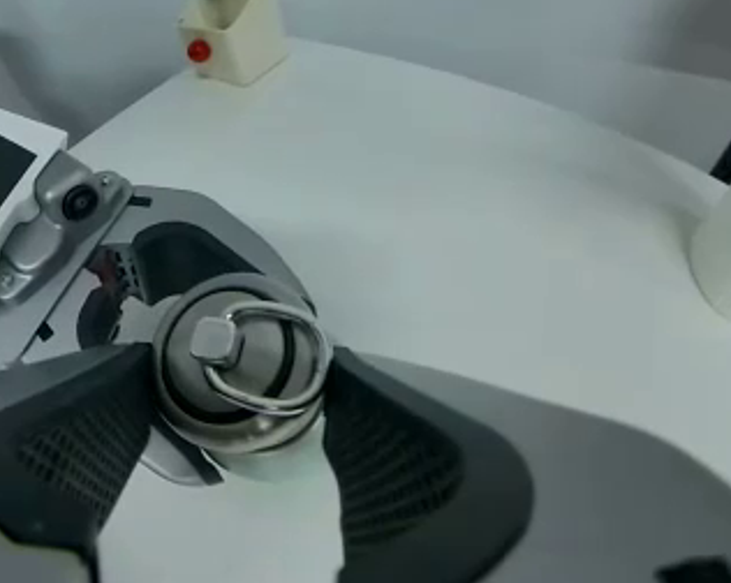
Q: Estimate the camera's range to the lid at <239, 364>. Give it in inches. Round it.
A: Measured from the camera, the lid at <239, 364> is 4 in away.
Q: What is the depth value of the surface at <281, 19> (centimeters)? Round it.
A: From the viewpoint of this photo, the surface at <281, 19> is 36 cm away.
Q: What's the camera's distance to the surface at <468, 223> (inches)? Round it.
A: Looking through the camera, the surface at <468, 223> is about 11 in away.
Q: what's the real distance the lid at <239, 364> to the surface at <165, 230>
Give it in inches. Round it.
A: The vector from the lid at <239, 364> to the surface at <165, 230> has a length of 4 in.
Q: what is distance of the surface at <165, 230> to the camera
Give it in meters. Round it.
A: Seen from the camera, the surface at <165, 230> lies at a depth of 0.15 m.
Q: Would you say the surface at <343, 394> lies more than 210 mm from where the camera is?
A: No
